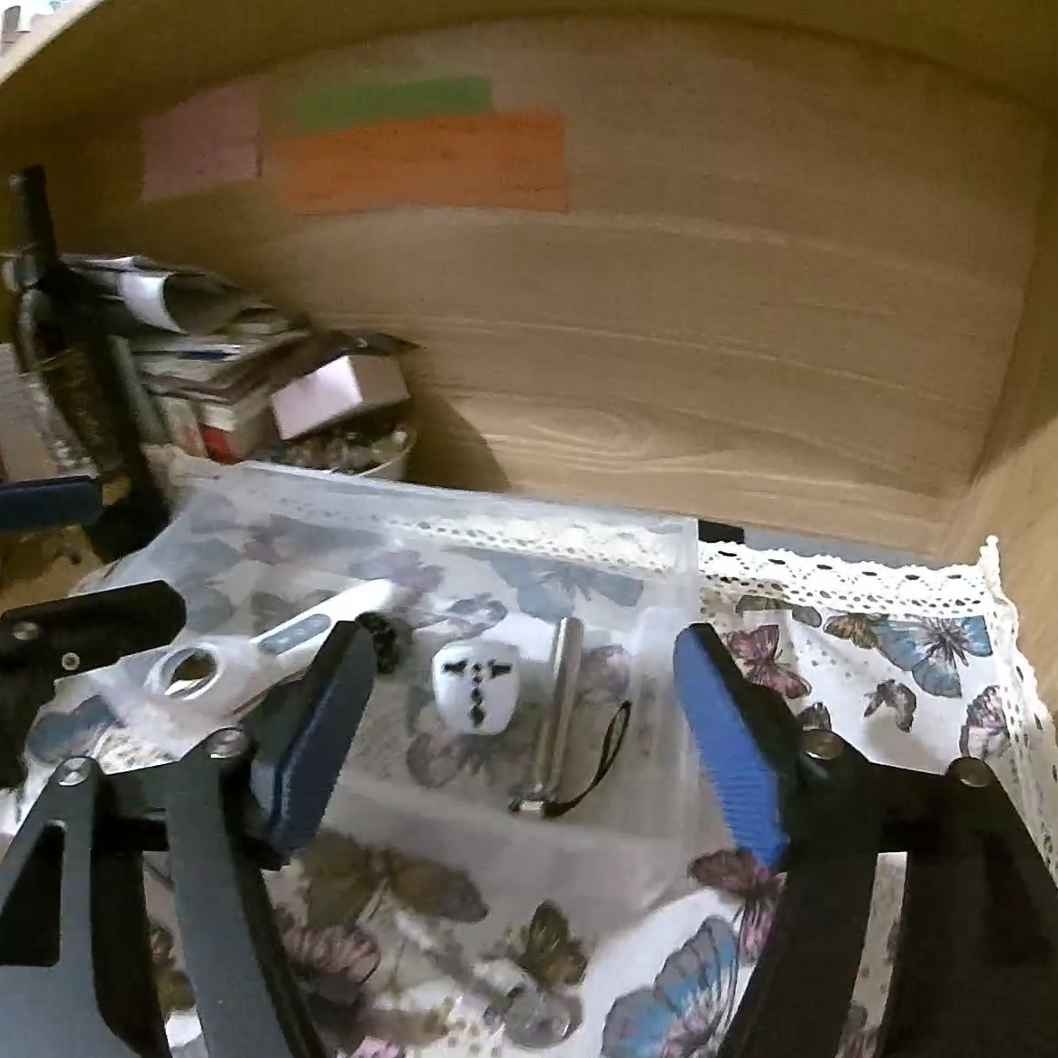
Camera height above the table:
225 millimetres
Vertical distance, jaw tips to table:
120 millimetres
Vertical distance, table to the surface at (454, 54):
297 millimetres
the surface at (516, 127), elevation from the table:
243 millimetres
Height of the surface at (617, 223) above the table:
183 millimetres
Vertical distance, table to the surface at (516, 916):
0 millimetres
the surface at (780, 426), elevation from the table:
64 millimetres
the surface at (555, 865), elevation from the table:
0 millimetres
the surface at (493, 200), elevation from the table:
194 millimetres
